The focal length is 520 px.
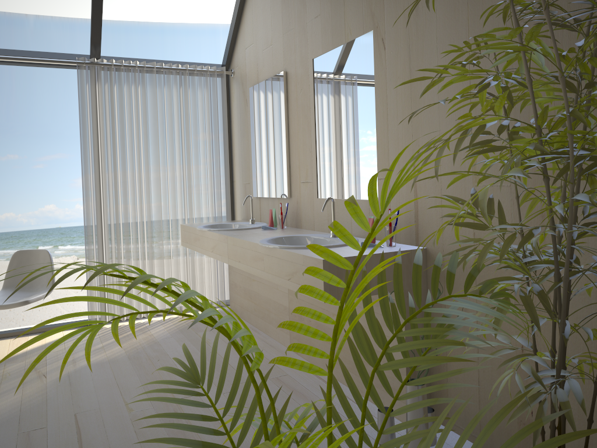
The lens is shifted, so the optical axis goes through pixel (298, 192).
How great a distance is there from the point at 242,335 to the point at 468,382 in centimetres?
176

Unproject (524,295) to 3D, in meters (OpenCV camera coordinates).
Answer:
(0.46, 0.21, 1.05)

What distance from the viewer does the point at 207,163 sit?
174 inches

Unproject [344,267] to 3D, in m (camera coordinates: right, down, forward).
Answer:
(0.06, 0.09, 0.65)

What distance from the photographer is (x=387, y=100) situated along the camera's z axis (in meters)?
2.53

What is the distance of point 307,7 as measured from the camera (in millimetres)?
3227

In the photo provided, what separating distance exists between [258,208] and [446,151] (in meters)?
2.17

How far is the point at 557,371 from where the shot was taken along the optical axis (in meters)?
1.02

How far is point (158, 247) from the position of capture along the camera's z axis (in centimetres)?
425

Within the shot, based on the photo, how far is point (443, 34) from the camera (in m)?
2.16

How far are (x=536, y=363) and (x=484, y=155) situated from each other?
23.4 inches

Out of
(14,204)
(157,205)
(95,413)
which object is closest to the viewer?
(95,413)

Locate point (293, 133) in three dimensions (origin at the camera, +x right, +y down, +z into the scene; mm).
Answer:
(-33, -403, 3481)

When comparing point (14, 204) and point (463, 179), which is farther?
point (14, 204)

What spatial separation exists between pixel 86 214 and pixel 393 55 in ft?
8.97

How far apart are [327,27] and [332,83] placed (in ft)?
1.08

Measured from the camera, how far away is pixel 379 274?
0.91m

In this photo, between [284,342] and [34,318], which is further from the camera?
[34,318]

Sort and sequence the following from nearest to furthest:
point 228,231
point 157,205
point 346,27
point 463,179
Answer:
point 463,179
point 346,27
point 228,231
point 157,205

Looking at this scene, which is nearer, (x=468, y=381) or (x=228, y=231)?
(x=468, y=381)

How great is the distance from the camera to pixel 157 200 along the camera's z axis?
4.24 metres

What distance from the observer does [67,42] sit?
13.4 m

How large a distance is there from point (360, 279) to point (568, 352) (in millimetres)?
795
